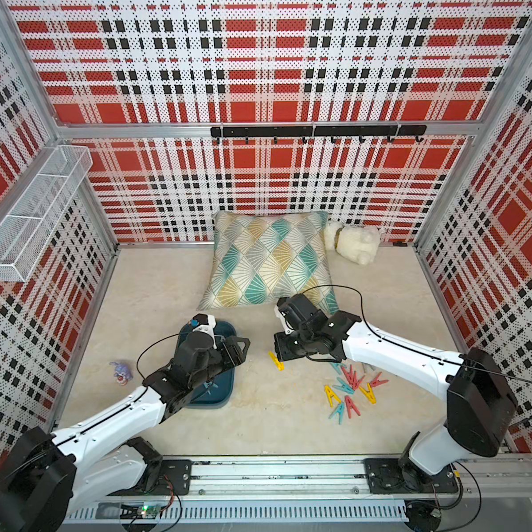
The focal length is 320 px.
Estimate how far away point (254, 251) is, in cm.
99.6
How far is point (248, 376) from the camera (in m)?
0.91
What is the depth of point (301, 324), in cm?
64.8
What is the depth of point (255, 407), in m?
0.84
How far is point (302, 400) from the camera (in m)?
0.86
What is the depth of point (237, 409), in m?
0.85
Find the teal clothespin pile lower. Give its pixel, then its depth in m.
(342, 386), 0.881 m
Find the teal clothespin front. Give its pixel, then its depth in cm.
(339, 409), 83.2 cm
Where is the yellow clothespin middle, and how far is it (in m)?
(331, 396), 0.858 m
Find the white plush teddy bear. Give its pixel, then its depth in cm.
(352, 245), 113.0 cm
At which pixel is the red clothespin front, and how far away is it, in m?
(350, 406), 0.842 m
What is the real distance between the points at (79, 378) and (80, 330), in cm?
20.1
